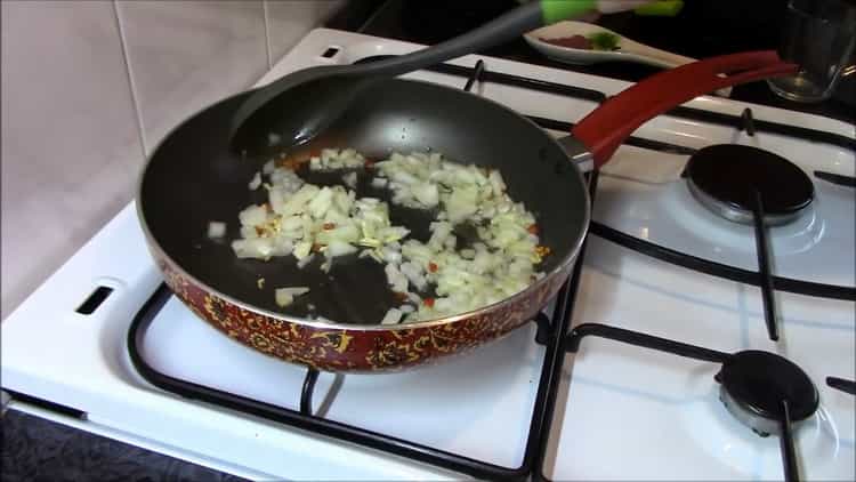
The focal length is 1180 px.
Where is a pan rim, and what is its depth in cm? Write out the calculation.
Pixel: (363, 328)
Edge pixels: (144, 235), (582, 242)
Size in the image = sqrt((582 - 144)^2 + (242 - 235)^2) = 438 px
Physical size: about 24.3 cm
Distance from the camera = focal length * physical size / size in the image = 1180 * 24.3 / 438 = 65.5 cm
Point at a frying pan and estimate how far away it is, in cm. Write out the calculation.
Pixel: (361, 284)
Edge pixels: (164, 275), (790, 70)
Size in the image = sqrt((790 - 164)^2 + (275 - 70)^2) = 659 px
Physical size: about 42.8 cm
Distance from the camera = focal length * physical size / size in the image = 1180 * 42.8 / 659 = 76.6 cm
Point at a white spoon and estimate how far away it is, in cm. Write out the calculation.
Pixel: (603, 55)
Edge pixels: (525, 34), (731, 89)
Size in the image = sqrt((731 - 525)^2 + (89 - 34)^2) = 213 px
Physical size: about 17.6 cm
Distance from the camera = focal length * physical size / size in the image = 1180 * 17.6 / 213 = 97.5 cm
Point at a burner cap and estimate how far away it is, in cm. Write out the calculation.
Pixel: (745, 177)
Edge pixels: (686, 169), (813, 197)
Size in the image = sqrt((813 - 686)^2 + (197 - 169)^2) = 130 px
Physical size: about 9.2 cm
Distance from the camera = focal length * physical size / size in the image = 1180 * 9.2 / 130 = 83.5 cm
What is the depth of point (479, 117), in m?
0.842
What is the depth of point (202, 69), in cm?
84.2
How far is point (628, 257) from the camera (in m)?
0.798
